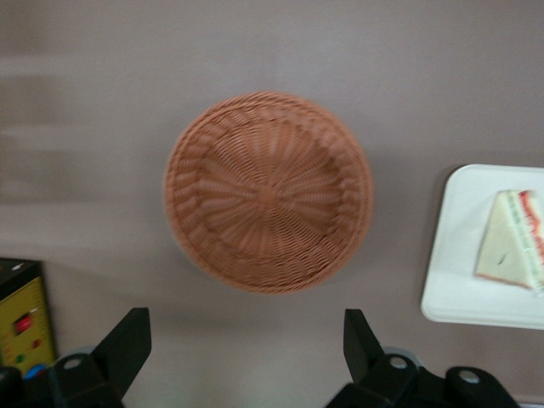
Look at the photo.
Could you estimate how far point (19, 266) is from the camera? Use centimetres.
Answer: 55.3 centimetres
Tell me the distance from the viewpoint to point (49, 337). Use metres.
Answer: 0.609 metres
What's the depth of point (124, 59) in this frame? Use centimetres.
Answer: 47.3 centimetres
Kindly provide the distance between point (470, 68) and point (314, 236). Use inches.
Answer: 12.6 inches
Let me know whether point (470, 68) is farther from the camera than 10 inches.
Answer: yes
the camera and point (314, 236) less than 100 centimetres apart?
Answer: yes
